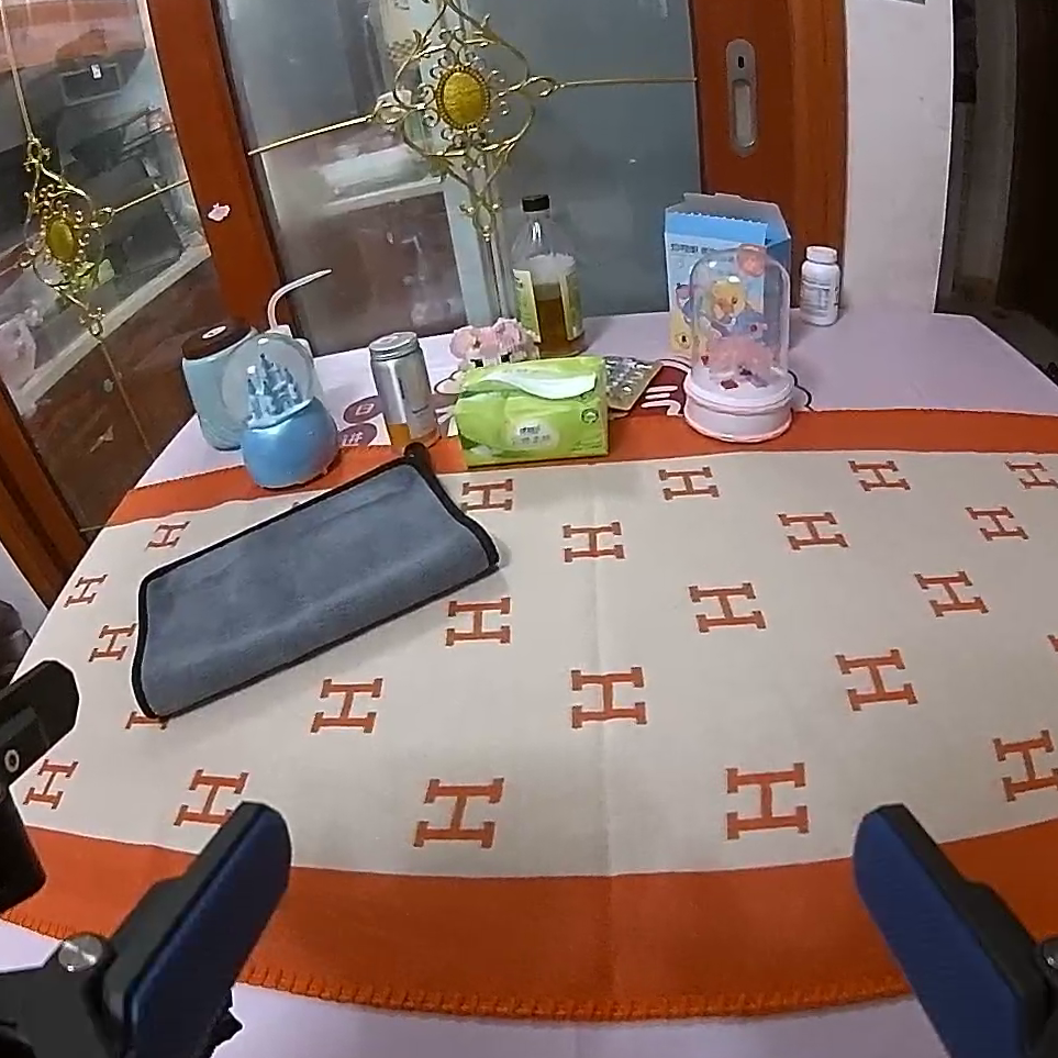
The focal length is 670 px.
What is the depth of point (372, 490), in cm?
58.9
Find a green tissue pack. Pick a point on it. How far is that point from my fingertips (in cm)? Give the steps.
Where the fingertips would meet: at (577, 796), depth ≈ 12.9 cm
Green tissue pack: at (516, 409), depth ≈ 57.2 cm
Ahead = object depth − fingertip depth = 57.2 − 12.9 = 44.3 cm
Right of the fingertips ≈ -5.0 cm
Down from the fingertips ≈ -21.4 cm
Distance = √(ahead² + right² + down²) = √(44.3² + (-5.0)² + (-21.4)²) = 49.5 cm
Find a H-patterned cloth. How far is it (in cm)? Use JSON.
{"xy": [590, 786], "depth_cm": 37.6}
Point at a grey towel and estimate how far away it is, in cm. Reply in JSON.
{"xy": [236, 612], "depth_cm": 49.1}
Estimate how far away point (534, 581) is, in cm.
49.9
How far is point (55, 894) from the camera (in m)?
0.334
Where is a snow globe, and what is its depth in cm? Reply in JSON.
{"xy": [736, 389], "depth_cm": 58.5}
